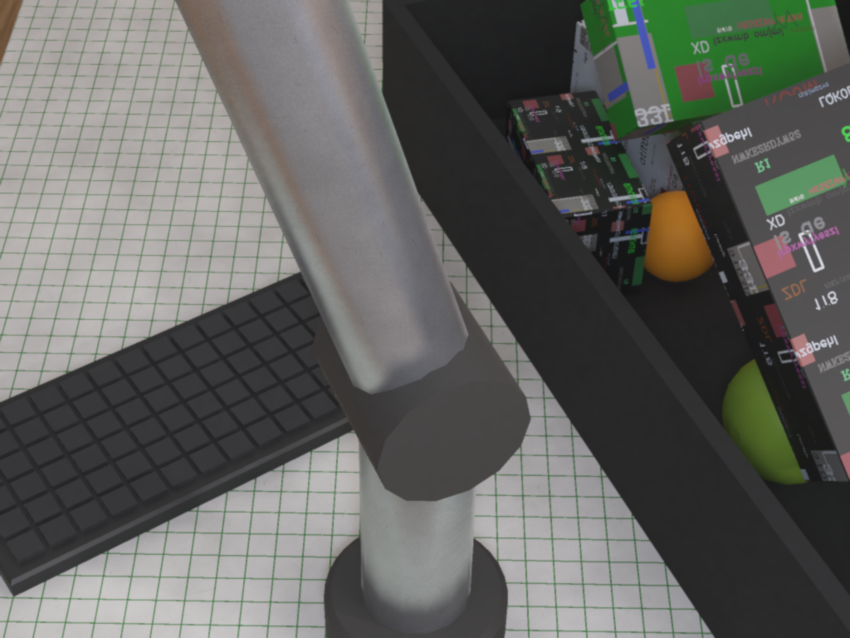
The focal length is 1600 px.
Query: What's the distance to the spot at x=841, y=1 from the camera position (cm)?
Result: roughly 126.0 cm
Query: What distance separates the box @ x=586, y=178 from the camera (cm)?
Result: roughly 102.1 cm
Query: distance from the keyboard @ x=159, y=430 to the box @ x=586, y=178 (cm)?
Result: roughly 31.2 cm
